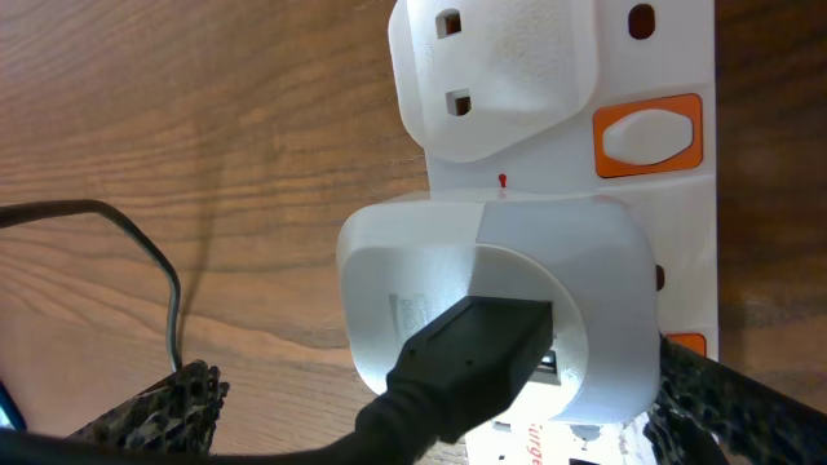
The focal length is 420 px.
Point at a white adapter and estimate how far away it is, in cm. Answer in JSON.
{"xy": [517, 278], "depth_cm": 7.2}
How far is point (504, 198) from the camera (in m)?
0.086
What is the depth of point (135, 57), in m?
0.203
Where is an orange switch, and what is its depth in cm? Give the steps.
Position in the image: (646, 137)
Edge pixels: (645, 101), (652, 172)
Size in the image = √((652 − 645)² + (172 − 101)²) = 71 px
True size ≈ 1.5 cm
Distance from the camera = focal length × true size / size in the image = 420 × 1.5 / 71 = 8.9 cm
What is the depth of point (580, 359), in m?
0.071
